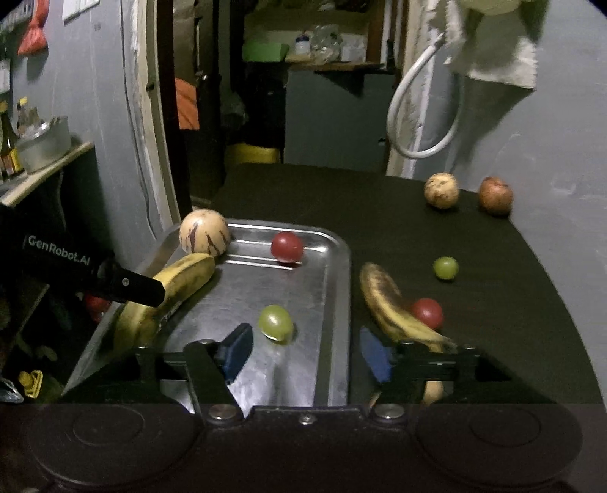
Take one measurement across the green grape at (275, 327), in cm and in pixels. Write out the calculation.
Actual span ≈ 2.5 cm
Edge pixels: (267, 337), (288, 312)
Span in the image = √((288 − 267)² + (337 − 312)²) = 33 px
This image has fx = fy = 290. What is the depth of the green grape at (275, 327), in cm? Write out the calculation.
Distance = focal length × actual span ÷ span in the image = 290 × 2.5 ÷ 33 = 22.0 cm
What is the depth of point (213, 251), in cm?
26.5
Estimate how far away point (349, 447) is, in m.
0.044
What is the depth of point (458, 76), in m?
0.503
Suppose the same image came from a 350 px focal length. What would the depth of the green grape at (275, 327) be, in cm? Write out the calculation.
Distance = focal length × actual span ÷ span in the image = 350 × 2.5 ÷ 33 = 26.5 cm
